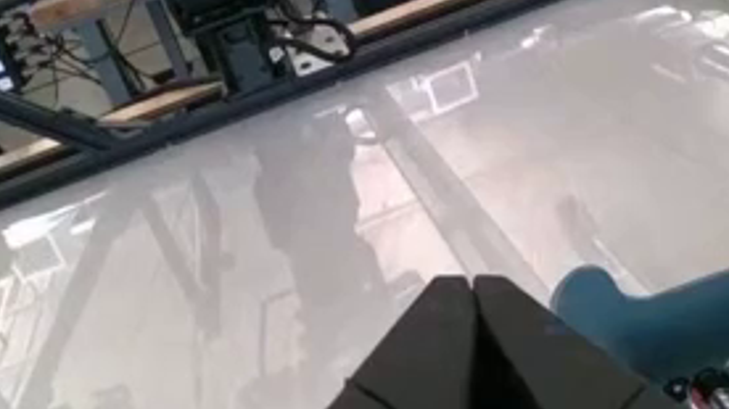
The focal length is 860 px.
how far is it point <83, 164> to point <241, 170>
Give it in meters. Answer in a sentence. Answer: The estimated distance from point <241, 170> to point <83, 164> is 0.211 meters.
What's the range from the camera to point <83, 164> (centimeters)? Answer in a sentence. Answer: From where the picture was taken, point <83, 164> is about 78.8 centimeters away.
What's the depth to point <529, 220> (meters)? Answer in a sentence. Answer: Relative to the camera, point <529, 220> sits at a depth of 0.450 meters.
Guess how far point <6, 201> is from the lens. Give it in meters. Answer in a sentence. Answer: Point <6, 201> sits 0.781 meters from the camera.
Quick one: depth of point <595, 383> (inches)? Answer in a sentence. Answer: The camera sees point <595, 383> at a depth of 2.9 inches.
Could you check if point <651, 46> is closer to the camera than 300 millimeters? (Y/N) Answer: N
